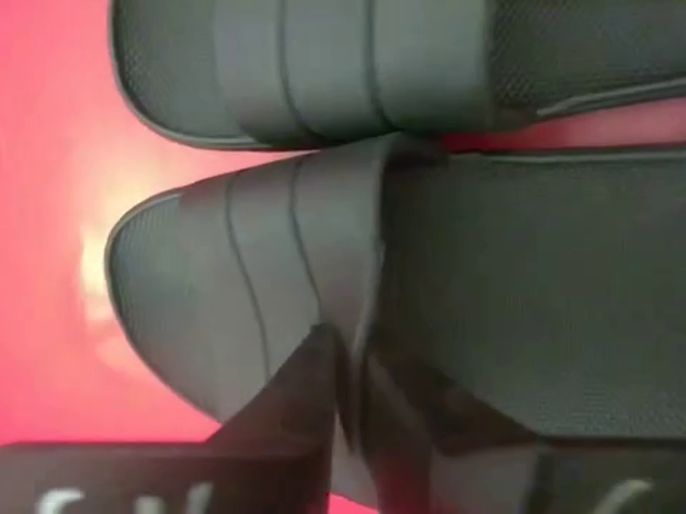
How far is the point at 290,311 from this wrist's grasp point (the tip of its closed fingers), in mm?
21

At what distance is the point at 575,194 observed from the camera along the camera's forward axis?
0.12 meters

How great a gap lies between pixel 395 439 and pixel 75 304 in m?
0.18

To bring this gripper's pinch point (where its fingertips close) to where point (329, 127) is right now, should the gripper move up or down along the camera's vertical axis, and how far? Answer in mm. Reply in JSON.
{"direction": "up", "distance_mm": 54}

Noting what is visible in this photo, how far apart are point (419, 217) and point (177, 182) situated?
96mm

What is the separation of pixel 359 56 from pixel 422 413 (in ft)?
0.27

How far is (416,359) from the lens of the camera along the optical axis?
0.283ft

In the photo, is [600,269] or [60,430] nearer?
[600,269]

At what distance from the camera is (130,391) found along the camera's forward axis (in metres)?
0.20

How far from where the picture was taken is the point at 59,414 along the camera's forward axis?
210 millimetres

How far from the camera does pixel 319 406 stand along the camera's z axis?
0.07 m

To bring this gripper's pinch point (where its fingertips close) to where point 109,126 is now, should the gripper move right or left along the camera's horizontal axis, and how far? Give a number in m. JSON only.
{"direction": "left", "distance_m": 0.095}

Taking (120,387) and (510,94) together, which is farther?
(120,387)

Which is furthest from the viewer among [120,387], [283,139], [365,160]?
[120,387]

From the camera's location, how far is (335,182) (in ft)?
0.37

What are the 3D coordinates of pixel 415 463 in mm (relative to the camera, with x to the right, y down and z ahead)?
(10, 29, 65)

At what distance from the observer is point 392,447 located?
0.243ft

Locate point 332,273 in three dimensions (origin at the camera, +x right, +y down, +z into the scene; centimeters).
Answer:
(-0.3, 0.4, 11.4)

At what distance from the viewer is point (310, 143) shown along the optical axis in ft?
0.44

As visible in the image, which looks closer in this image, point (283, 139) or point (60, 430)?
point (283, 139)

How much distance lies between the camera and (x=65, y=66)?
0.18 m

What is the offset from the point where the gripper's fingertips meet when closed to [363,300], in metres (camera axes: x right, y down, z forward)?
(0.003, -0.009, 0.000)

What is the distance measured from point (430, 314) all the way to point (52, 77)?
0.18 metres

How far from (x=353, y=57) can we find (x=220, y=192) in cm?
5.2

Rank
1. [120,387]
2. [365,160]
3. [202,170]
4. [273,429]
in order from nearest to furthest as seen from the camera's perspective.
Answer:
[273,429]
[365,160]
[202,170]
[120,387]

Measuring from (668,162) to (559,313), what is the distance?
43 millimetres

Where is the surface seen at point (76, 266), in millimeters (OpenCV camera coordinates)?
(-117, 4, 194)
